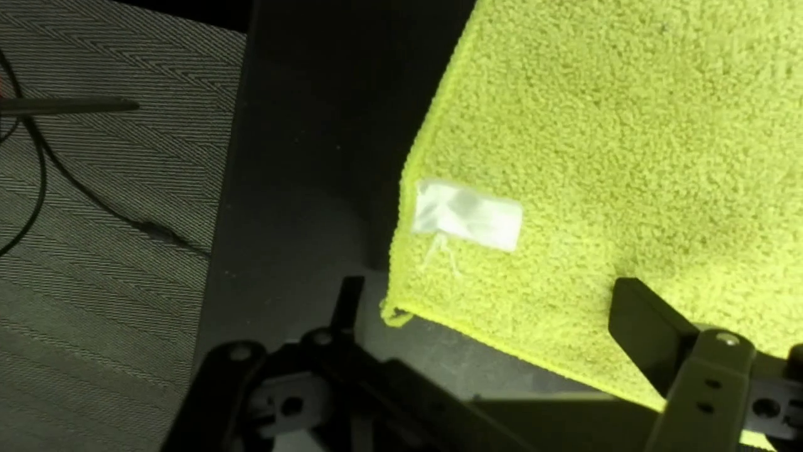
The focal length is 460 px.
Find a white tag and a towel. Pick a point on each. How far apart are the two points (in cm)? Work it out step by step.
White tag: pixel (467, 215), depth ≈ 16.4 cm
Towel: pixel (595, 157), depth ≈ 15.3 cm
Offset across the image ≈ 4.5 cm
Depth offset = 16.4 - 15.3 = 1.1 cm
Distance = sqrt(offset across the image^2 + depth offset^2) = sqrt(4.5^2 + 1.1^2) = 4.6 cm
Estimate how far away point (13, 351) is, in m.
1.253
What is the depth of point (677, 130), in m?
0.147
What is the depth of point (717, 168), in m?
0.149
